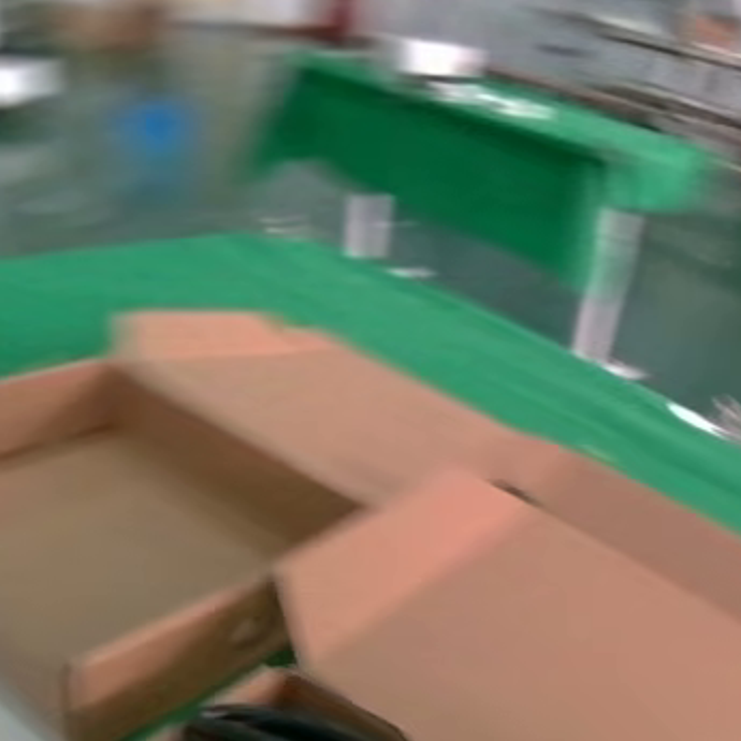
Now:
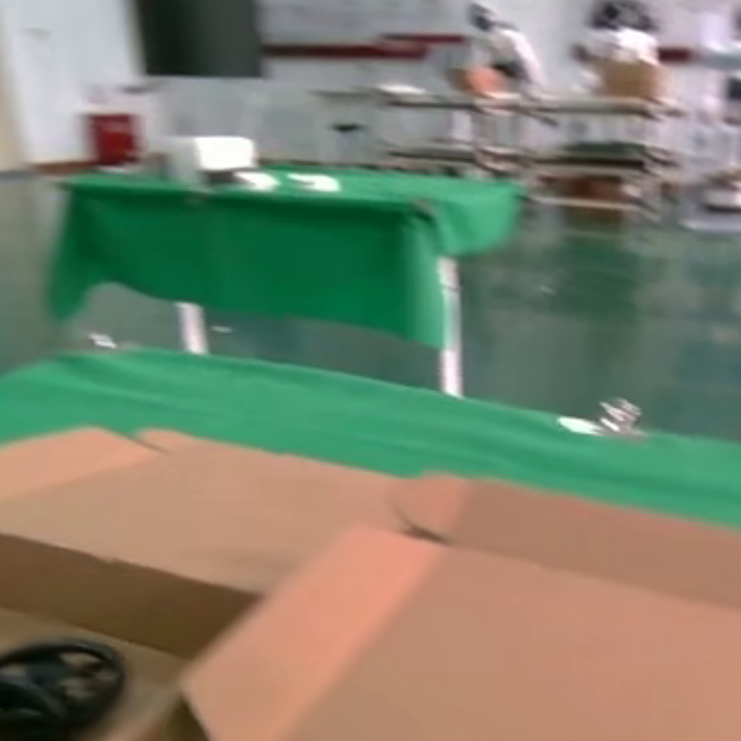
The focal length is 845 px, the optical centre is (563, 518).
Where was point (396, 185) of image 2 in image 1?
[581, 125]
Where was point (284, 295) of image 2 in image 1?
[451, 209]
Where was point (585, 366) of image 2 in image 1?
[722, 344]
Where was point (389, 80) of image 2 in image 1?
[603, 9]
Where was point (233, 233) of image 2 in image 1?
[418, 137]
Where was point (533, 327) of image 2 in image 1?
[682, 293]
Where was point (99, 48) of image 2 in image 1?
out of view
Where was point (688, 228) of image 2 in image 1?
out of view
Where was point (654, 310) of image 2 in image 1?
out of view
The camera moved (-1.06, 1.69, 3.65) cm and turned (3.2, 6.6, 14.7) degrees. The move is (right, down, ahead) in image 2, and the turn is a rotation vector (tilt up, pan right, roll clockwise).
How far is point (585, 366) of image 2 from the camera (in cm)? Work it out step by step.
Same point in image 1: (722, 344)
Lens distortion: small
With the camera's turn undone = (722, 344) rotated by (-3.2, -6.6, -14.7) degrees = (581, 373)
Shift in y = 373 - 366 = 7 px, too small to triangulate
Estimated depth: about 306.6 cm
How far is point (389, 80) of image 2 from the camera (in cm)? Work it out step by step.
Same point in image 1: (603, 9)
Lens distortion: small
With the camera's turn undone = (603, 9) rotated by (-3.2, -6.6, -14.7) degrees = (385, 85)
Shift in y = 85 - 80 = 5 px, too small to triangulate
Estimated depth: about 576.1 cm
